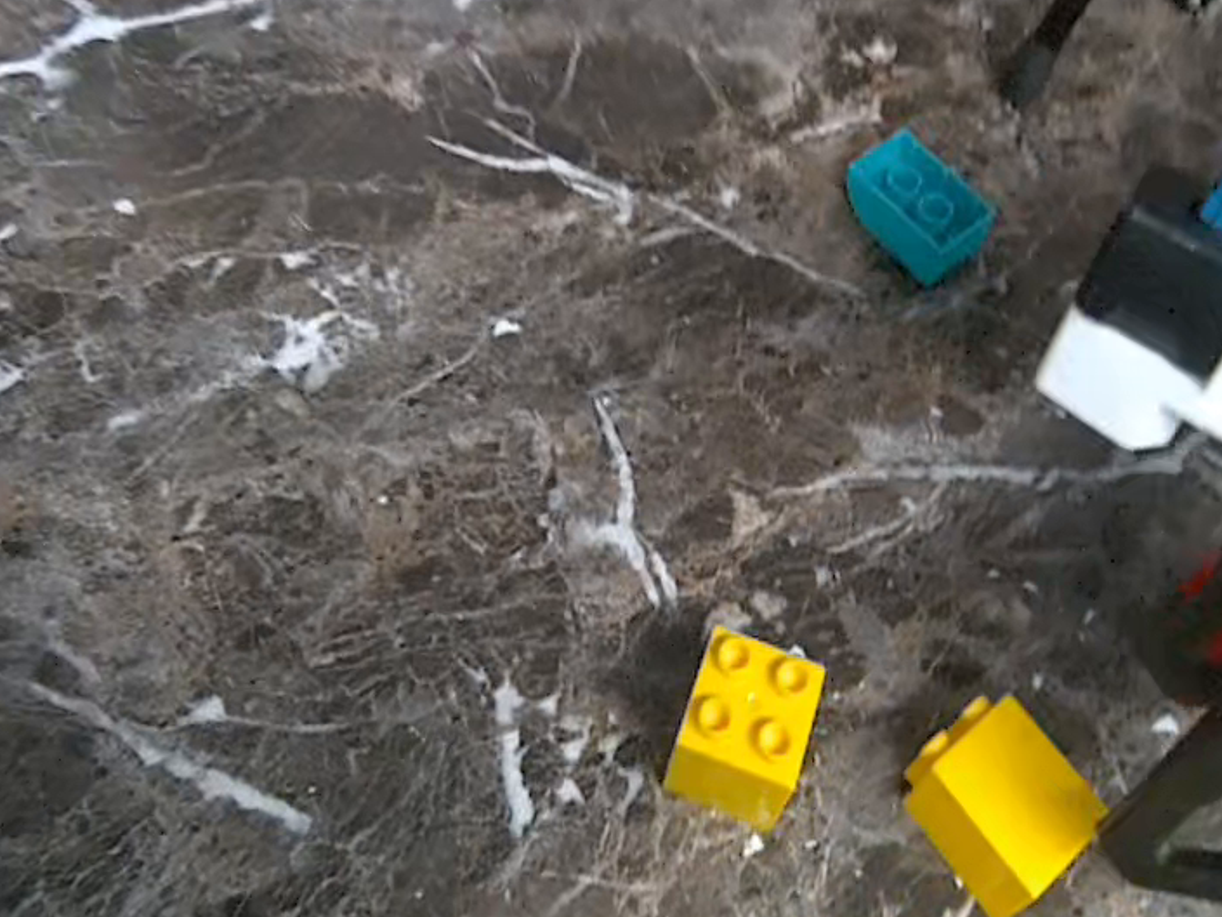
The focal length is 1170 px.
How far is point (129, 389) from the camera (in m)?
0.36
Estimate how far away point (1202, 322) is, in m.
0.23
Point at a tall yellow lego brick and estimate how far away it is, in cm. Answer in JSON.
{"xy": [1012, 815], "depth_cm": 30.2}
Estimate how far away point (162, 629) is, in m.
0.32
